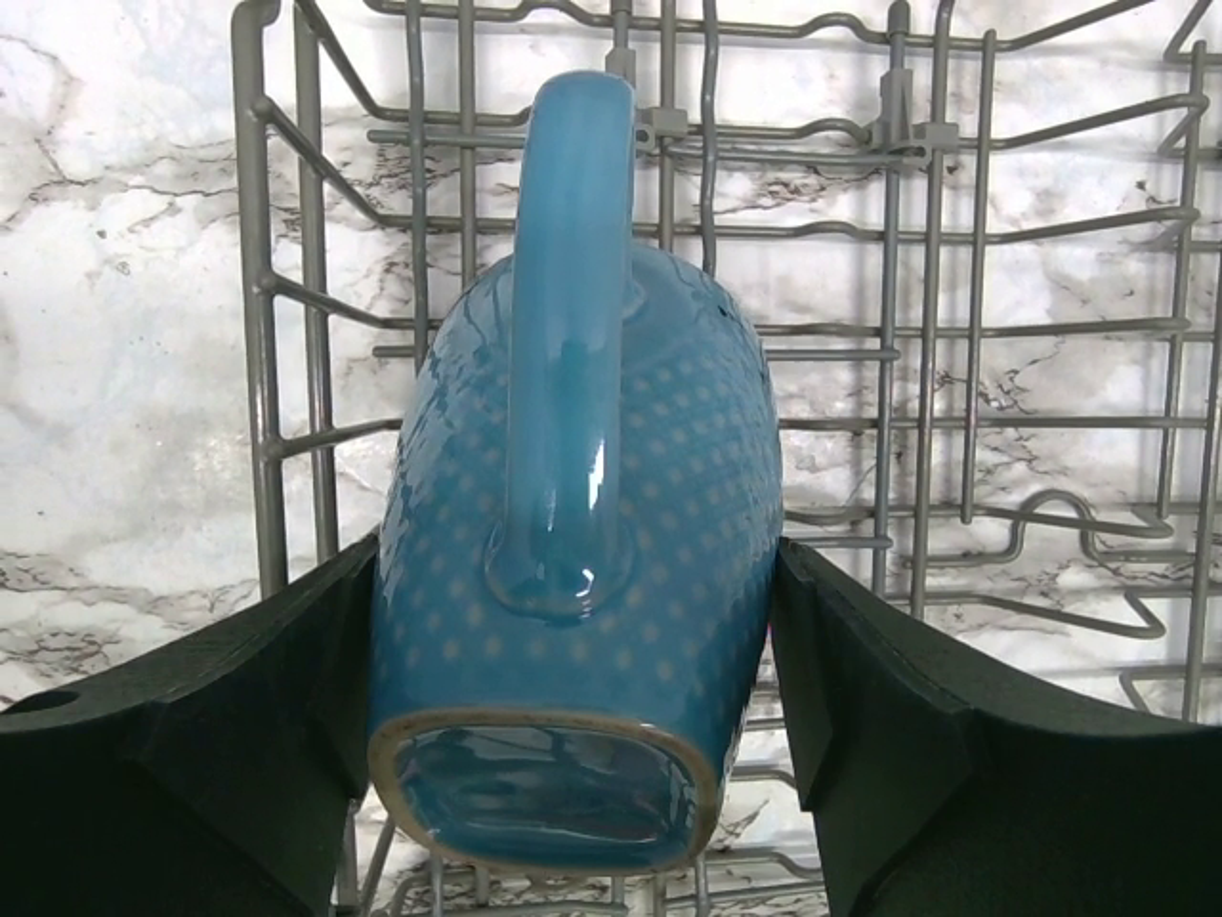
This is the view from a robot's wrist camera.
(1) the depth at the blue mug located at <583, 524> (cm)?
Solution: 9.6 cm from the camera.
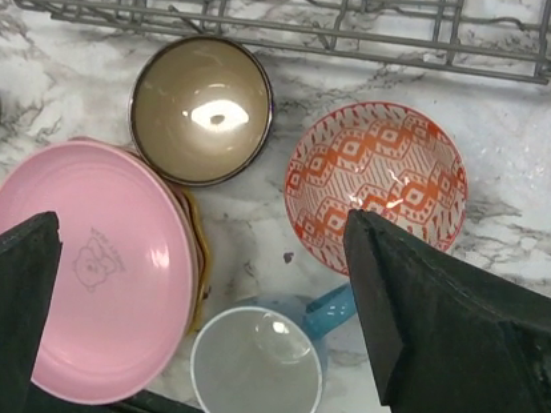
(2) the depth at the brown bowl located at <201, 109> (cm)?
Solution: 43.4 cm from the camera.
